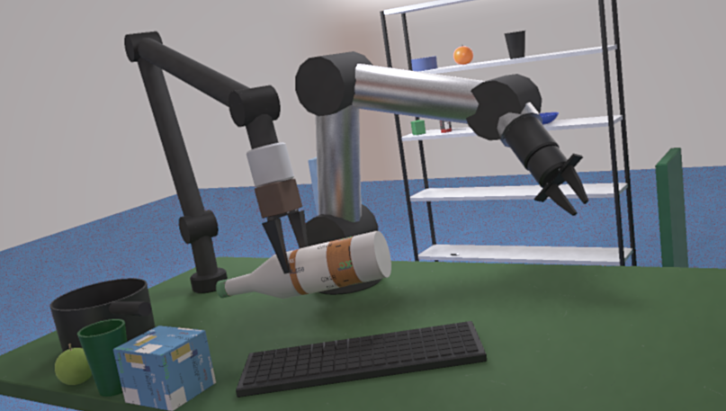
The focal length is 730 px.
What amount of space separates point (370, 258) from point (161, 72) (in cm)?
72.9

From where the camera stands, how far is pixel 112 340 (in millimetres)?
1094

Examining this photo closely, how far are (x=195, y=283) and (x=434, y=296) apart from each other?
543 mm

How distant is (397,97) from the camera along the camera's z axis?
1.34 meters

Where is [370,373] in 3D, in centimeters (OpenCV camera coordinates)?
(1.0, 23.7, 103.3)

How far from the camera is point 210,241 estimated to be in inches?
62.08

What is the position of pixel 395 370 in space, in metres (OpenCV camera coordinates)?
(0.046, 0.232, 1.032)

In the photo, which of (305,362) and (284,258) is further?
(284,258)

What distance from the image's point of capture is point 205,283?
156.1 cm

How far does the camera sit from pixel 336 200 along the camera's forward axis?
140.6 cm

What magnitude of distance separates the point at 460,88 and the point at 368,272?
0.41 meters

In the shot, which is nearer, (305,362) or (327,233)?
(305,362)

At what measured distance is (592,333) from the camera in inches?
42.22

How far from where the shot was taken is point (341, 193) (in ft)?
4.60

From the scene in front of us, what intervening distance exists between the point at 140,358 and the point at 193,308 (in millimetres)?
446

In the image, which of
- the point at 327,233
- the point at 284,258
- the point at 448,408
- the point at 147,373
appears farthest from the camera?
the point at 327,233

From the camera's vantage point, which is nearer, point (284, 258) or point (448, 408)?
point (448, 408)

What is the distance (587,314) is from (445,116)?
1.451 ft

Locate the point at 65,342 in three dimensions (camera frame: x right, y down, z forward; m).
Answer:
(-0.522, 0.240, 1.286)

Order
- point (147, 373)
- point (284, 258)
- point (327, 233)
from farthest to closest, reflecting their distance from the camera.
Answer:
point (327, 233) → point (284, 258) → point (147, 373)

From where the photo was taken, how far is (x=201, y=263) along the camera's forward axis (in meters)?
1.57

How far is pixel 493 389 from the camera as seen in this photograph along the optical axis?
94.7cm

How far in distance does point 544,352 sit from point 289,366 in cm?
37.0
